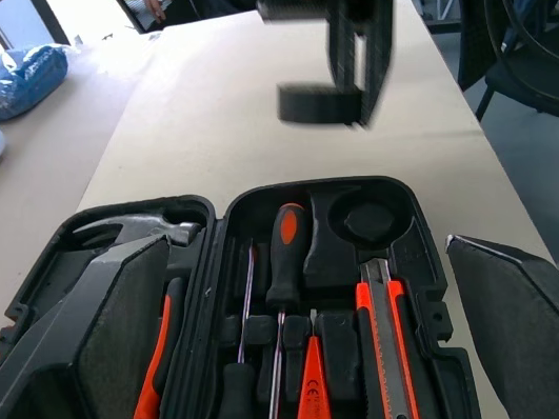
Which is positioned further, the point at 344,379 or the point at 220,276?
the point at 220,276

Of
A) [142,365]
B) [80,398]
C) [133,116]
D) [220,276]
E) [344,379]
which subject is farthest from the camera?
[133,116]

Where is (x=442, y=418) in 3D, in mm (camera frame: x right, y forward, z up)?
(76, 190, -98)

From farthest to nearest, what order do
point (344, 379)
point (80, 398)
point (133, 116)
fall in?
point (133, 116) > point (344, 379) > point (80, 398)

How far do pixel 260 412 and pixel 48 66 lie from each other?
2.041 feet

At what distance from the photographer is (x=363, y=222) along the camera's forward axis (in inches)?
11.59

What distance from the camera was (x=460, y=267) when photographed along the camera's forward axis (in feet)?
0.320

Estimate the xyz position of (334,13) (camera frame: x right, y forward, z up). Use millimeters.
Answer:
(27, 210, 97)

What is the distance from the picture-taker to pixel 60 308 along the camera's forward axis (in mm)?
66

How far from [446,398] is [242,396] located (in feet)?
0.331

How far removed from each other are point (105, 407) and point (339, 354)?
17.4 centimetres

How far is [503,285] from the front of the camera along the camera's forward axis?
79 millimetres

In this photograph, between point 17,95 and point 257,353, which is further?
point 17,95

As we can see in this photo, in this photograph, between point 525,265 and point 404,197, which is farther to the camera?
point 404,197

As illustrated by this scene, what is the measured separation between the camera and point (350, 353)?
220 mm

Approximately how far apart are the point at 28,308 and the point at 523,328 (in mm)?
305

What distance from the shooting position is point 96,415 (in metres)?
0.062

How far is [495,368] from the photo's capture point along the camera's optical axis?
0.080 m

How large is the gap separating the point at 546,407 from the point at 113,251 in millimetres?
84

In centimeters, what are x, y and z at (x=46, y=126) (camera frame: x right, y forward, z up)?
(-31.4, 55.9, 11.1)

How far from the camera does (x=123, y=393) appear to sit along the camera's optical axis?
0.231 ft

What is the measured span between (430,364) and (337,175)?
0.186m

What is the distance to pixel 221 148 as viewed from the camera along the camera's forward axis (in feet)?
1.406
